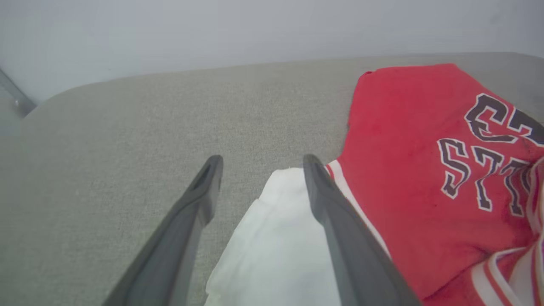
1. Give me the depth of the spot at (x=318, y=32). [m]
Roughly 0.537 metres from the viewpoint.
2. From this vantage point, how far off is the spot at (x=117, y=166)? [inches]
8.7 inches from the camera.
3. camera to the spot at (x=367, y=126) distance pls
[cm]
The depth is 23.8 centimetres.
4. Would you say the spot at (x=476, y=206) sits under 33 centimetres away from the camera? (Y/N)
Y
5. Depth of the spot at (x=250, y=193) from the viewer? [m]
Around 0.195 metres.
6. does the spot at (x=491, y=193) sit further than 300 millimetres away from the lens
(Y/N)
N
